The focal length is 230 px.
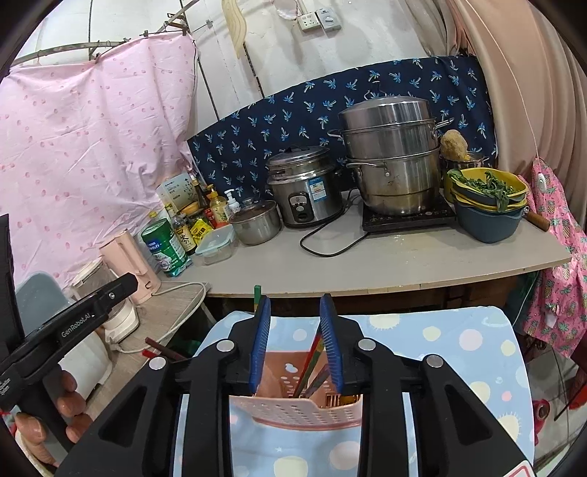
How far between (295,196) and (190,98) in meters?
0.891

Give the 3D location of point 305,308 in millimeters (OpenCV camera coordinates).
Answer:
(25, 155, 561)

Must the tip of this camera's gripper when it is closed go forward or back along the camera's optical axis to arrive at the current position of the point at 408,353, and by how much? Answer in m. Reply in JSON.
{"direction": "forward", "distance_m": 0.200}

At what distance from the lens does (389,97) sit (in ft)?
1.473

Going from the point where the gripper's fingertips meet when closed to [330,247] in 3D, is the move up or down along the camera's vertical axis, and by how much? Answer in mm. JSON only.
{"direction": "up", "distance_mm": 32}

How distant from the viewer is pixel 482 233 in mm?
427

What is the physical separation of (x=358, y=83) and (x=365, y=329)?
33.71 inches

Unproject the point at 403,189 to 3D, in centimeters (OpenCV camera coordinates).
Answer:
(28.2, -14.9, 53.5)

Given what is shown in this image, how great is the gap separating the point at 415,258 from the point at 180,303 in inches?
25.16

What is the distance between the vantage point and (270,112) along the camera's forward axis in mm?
862

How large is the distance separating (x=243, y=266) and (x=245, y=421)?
1.589 feet

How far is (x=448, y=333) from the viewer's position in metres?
0.326

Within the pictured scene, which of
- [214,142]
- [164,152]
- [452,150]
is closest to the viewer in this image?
[452,150]

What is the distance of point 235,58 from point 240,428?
4.553ft

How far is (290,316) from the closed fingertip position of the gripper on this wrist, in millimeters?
483

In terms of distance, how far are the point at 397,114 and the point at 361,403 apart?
1.889ft

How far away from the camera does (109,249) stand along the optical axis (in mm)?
545

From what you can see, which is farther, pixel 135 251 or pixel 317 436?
pixel 135 251

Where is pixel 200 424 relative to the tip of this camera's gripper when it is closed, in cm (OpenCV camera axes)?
(-2.7, 1.2, -8.5)

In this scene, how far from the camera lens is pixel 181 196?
40.54 inches

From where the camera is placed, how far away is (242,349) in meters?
0.081

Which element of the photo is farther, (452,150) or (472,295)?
(452,150)

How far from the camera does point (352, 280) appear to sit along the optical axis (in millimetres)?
505

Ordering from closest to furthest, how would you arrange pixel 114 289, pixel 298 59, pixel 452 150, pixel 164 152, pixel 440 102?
pixel 114 289 → pixel 452 150 → pixel 440 102 → pixel 298 59 → pixel 164 152

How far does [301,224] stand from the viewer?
795mm

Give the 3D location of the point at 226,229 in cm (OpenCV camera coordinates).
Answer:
(-26.9, -6.8, 87.0)

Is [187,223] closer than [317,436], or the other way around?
[317,436]
